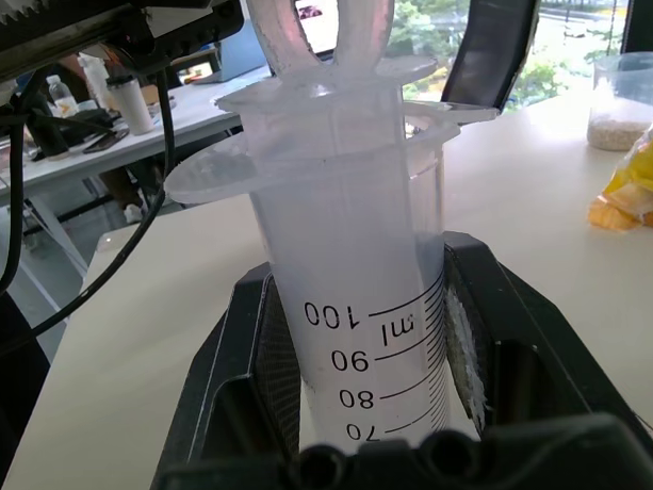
1. Estimate the camera's range to the syringe at (x=353, y=278).
0.069 m
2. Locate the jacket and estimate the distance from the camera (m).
This photo doesn't show any jacket.
